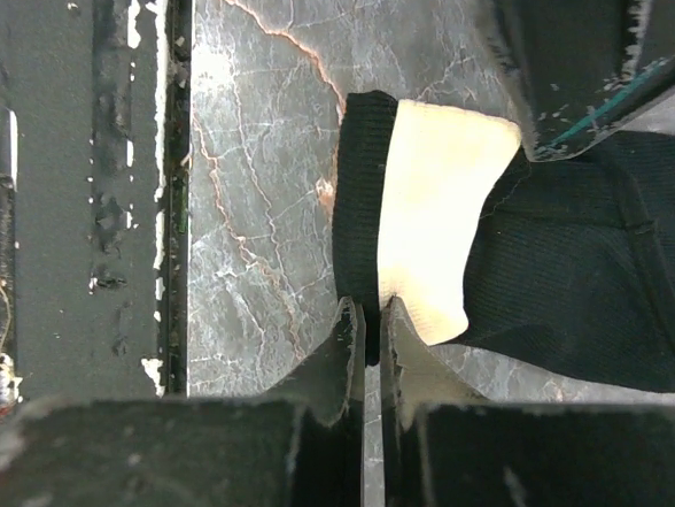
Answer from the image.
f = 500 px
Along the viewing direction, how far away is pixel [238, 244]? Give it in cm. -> Its depth is about 16.3cm.
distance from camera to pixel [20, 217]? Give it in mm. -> Maybe 149mm.
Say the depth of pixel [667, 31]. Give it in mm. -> About 79mm from the camera.
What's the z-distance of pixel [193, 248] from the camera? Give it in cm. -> 16.0cm.
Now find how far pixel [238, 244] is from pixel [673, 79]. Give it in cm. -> approx 12.5cm
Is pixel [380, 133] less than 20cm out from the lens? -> Yes.
